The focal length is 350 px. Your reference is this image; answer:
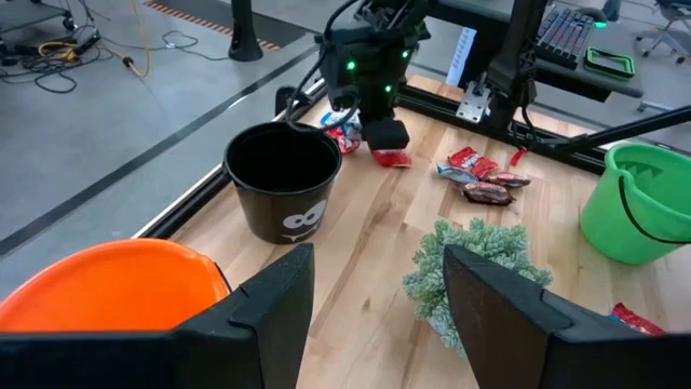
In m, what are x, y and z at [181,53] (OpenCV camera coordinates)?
(-1.268, -1.099, 2.641)

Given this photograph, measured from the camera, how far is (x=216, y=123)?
6.810 feet

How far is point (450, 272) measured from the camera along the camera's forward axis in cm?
9.9

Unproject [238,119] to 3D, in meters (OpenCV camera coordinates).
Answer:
(-0.673, -0.478, 2.126)

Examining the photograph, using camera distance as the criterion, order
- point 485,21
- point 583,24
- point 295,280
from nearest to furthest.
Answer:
1. point 295,280
2. point 485,21
3. point 583,24

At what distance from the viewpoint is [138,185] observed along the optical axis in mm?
1661

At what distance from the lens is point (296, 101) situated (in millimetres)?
719

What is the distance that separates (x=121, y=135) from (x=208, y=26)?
1.619 metres

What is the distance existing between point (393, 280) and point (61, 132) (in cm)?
218.5

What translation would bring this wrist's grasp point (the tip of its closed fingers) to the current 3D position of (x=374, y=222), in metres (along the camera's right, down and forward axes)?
(0.029, 0.018, 0.425)

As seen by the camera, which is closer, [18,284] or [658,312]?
[658,312]

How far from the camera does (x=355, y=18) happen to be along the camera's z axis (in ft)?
1.462

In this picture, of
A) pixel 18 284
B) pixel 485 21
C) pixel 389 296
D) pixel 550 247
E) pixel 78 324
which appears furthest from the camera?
pixel 18 284

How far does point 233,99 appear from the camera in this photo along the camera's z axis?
7.481ft

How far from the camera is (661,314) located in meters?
0.475

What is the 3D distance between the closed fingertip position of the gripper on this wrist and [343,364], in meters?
0.320

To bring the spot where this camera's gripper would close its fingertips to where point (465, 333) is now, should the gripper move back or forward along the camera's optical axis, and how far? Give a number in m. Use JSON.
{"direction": "back", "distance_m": 0.019}

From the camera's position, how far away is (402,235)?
0.523 meters

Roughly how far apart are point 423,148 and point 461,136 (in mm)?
104

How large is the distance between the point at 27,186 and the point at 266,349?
6.917ft

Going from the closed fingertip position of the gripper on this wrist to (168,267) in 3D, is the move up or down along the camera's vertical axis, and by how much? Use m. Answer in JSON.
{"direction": "down", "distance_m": 0.044}

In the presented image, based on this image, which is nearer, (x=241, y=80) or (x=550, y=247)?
(x=550, y=247)

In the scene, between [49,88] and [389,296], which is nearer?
[389,296]

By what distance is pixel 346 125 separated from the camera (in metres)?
0.665

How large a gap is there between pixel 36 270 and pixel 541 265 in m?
1.667

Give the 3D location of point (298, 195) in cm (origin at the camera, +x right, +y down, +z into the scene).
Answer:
(-5.7, -0.3, 39.9)

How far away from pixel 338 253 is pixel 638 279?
0.449 meters
